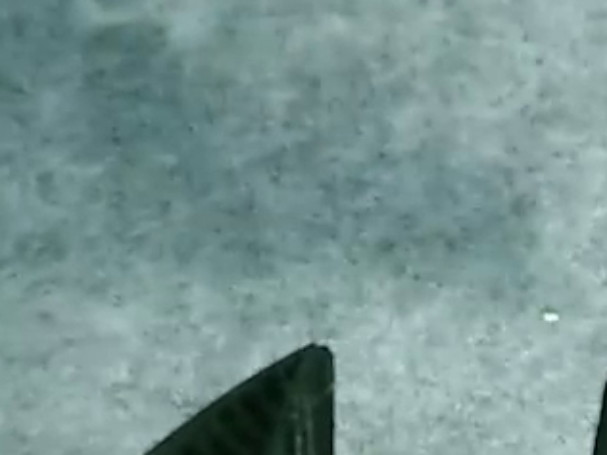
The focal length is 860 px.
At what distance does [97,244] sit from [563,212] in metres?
0.072

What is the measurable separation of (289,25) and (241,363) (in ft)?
0.183

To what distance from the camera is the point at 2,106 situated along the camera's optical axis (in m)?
0.132

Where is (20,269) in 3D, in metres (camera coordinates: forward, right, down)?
(0.141, -0.044, 0.007)

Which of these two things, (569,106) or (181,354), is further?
(181,354)

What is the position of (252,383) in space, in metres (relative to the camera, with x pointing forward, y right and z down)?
(0.116, -0.007, 0.020)

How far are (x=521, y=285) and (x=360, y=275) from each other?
0.084 feet

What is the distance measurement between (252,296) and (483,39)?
5.4 cm

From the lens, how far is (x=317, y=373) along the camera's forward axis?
0.118 m

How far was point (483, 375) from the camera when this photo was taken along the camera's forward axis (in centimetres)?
14.1

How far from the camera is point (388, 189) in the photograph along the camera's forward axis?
0.430ft

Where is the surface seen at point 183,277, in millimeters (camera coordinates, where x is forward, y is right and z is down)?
(139, -19, 8)

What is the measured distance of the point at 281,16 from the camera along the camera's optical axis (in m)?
0.123

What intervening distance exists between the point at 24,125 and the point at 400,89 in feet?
0.181

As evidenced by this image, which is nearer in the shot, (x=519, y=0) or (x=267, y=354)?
(x=519, y=0)

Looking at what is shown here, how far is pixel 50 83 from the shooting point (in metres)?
0.130

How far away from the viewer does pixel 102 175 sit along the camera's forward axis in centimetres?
13.4

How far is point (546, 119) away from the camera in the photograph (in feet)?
0.407

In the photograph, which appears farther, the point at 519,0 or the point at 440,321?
the point at 440,321

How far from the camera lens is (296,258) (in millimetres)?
136
